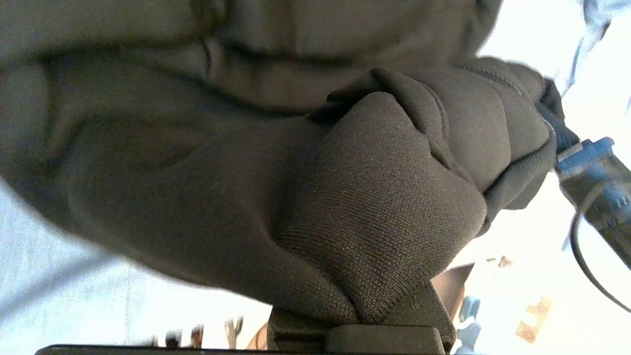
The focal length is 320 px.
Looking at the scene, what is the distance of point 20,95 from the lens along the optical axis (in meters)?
0.172

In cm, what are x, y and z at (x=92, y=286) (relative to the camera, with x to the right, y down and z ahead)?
(-18.3, 8.7, 26.2)

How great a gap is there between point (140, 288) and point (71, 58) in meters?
0.202

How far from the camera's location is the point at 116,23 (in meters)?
0.189

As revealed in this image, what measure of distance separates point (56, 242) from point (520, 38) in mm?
778

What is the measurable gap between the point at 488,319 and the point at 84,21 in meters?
1.350

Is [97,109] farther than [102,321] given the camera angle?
No

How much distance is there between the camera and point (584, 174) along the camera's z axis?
1.013 ft

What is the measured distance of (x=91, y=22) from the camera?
18.1cm

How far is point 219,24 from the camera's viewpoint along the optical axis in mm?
244

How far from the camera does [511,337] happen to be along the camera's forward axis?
1.161 meters

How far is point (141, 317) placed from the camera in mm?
308

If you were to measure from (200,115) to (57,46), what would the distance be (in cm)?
9.8

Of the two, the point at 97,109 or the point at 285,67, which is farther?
the point at 285,67

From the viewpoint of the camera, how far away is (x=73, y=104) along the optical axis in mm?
187

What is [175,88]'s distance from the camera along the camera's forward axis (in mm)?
241

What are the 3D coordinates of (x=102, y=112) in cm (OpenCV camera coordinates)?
(-13.2, -4.3, 19.9)

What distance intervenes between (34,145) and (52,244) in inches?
3.63

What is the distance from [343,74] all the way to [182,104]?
0.170 meters

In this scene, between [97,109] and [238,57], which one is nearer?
[97,109]

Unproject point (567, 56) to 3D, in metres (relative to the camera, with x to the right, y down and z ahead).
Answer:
(0.616, -0.303, 0.771)
